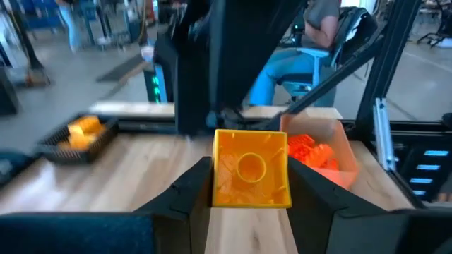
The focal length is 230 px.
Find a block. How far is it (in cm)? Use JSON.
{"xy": [250, 169], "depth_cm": 9.7}
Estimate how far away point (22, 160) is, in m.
0.455
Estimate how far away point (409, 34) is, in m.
0.425
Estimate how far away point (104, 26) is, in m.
5.007
